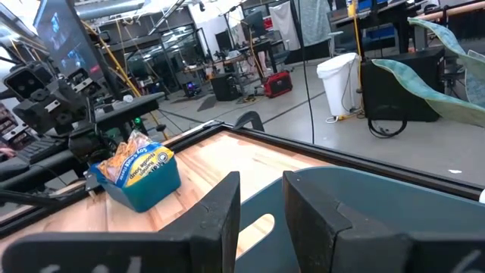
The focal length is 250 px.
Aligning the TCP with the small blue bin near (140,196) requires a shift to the left.
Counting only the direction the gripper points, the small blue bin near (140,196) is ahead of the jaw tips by 31.1 centimetres.
